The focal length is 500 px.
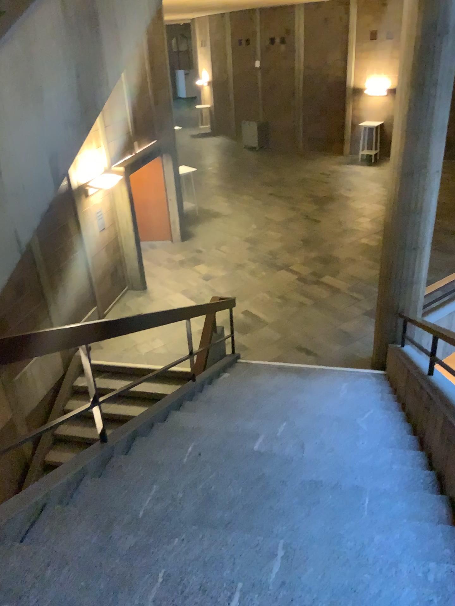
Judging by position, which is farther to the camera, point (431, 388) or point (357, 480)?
point (431, 388)

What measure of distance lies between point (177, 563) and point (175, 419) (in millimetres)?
1985

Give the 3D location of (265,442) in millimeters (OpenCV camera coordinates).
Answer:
(268, 1007, 3459)

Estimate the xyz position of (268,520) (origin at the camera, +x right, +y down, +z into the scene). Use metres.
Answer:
(0.19, 1.05, 2.35)

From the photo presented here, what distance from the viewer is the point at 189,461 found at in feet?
10.0

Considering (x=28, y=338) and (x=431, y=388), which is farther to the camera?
(x=431, y=388)

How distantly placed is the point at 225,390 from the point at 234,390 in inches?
3.7

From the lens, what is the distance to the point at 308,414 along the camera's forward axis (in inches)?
165

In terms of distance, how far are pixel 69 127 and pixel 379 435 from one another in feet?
9.71

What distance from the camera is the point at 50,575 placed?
1880 mm

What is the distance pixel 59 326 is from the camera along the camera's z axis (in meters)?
2.48

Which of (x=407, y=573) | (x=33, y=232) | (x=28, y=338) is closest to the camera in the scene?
(x=407, y=573)

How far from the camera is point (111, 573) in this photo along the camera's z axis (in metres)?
1.91

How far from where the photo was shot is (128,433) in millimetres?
3393

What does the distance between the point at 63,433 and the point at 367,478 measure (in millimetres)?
1754

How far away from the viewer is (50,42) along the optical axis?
8.59 feet

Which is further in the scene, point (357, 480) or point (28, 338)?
point (357, 480)

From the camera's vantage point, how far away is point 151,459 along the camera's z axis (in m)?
3.07

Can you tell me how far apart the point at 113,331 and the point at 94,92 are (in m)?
1.53

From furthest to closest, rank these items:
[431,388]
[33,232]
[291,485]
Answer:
1. [431,388]
2. [291,485]
3. [33,232]

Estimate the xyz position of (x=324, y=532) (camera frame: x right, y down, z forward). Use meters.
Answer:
(0.44, 1.06, 2.25)

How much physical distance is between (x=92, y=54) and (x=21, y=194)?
1.22 m

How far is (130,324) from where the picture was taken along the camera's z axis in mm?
3109
